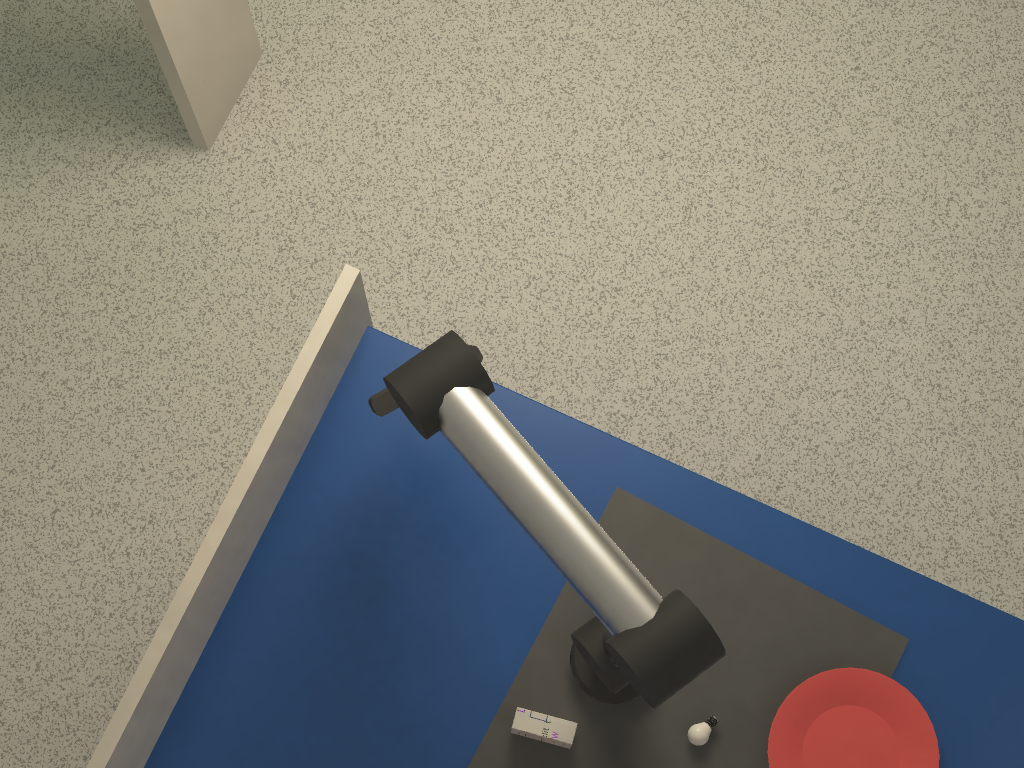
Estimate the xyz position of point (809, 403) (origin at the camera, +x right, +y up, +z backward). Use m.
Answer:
(0.516, -0.034, -3.136)

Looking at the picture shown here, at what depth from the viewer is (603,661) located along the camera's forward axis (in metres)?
2.129

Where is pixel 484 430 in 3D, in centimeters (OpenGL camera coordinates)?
(-3.1, -5.2, -202.4)

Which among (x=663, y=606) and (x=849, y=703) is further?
(x=849, y=703)

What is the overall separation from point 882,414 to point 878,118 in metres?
0.554

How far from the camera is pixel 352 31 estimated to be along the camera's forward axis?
3315 mm

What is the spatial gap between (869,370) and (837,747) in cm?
97.2

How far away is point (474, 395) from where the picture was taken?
6.714 ft

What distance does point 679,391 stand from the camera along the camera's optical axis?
3.140 metres

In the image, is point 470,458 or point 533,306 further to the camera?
point 533,306

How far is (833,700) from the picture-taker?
235.2 cm

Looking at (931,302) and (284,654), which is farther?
(931,302)

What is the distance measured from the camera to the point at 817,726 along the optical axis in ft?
7.698

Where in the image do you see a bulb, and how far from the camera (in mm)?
(701, 731), 2321 mm

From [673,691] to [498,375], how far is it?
4.216 ft

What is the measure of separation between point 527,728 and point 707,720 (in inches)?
9.49

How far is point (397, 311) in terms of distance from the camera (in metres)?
3.174

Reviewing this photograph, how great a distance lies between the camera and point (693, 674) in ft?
6.302
